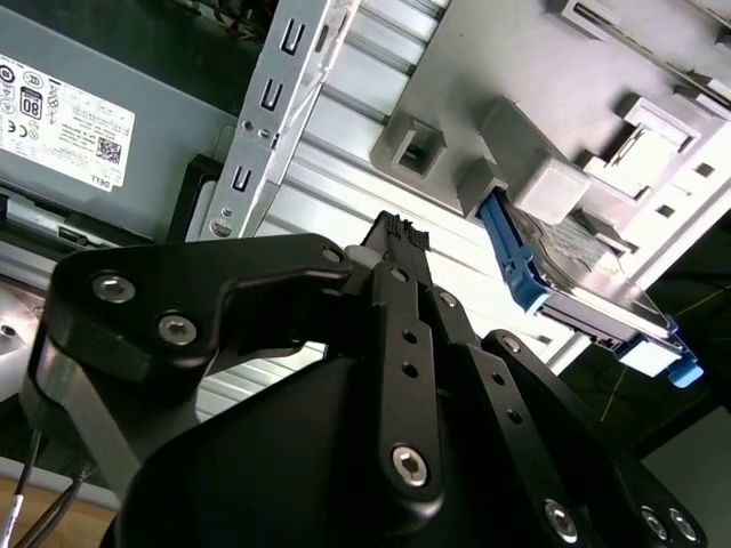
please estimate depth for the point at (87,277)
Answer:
From where the picture was taken, the point at (87,277) is about 0.072m away.
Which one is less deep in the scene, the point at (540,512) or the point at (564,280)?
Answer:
In the comparison between the point at (540,512) and the point at (564,280), the closer to the camera is the point at (540,512).
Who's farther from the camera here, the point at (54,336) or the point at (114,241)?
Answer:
Between the point at (114,241) and the point at (54,336), the one that lies farther from the camera is the point at (114,241).
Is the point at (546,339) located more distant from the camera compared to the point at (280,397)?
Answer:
Yes
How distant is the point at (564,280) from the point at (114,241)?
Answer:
The segment joining the point at (114,241) and the point at (564,280) has a length of 0.231m.
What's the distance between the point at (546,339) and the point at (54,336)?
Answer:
From the point at (546,339) to the point at (54,336) it is 0.450m.
